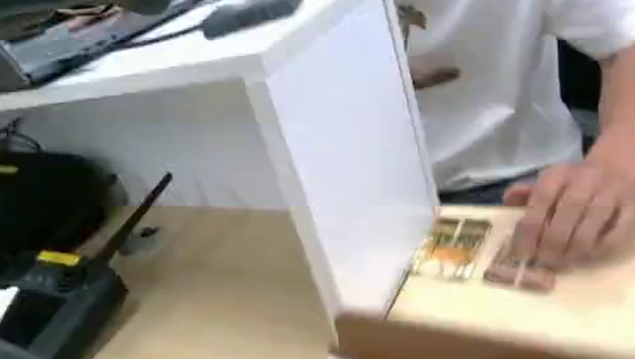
Depth to the spot at column 487, row 279, please. about 19.4 inches
Is the camera more than 10 inches away from the walkie-talkie @ column 55, row 301? yes
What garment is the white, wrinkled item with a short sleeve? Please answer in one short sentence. It is a white short-sleeved shirt worn by a person.
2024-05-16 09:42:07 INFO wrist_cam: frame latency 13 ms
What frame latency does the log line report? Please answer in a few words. 13 ms
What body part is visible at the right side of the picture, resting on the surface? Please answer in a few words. A person's hand
If you measured from the camera, would the spot at column 506, row 20 or the spot at column 333, row 7 be closer? the spot at column 333, row 7
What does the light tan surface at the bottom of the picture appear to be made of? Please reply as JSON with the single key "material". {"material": "wood or wood laminate"}
distance from camera to the spot at column 404, row 261? about 20.3 inches
